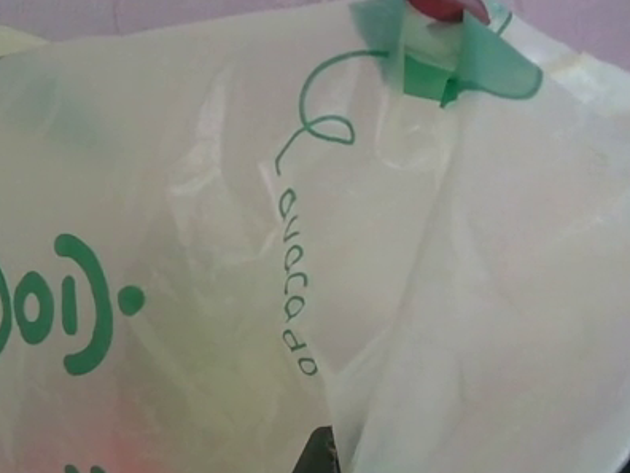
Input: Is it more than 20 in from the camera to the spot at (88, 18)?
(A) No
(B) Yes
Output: A
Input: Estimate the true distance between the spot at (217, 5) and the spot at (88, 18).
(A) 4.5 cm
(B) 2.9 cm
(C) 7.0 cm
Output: C
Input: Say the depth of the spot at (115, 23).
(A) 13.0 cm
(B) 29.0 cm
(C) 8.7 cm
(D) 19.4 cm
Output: B
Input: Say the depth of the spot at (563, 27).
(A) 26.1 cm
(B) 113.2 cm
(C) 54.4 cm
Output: C
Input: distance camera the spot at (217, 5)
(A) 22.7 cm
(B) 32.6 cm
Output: B
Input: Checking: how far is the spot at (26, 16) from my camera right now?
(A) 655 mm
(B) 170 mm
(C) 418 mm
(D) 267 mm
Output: D
